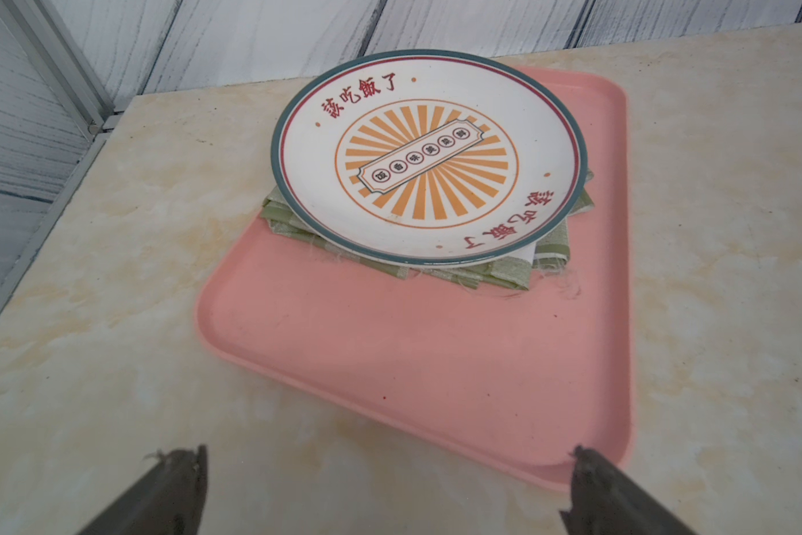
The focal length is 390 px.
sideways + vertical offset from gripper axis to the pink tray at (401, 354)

right by 17 mm, down by 49 mm

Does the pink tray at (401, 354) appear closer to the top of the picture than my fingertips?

yes

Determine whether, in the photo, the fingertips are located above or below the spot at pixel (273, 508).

above

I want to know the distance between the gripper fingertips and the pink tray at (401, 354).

102 mm

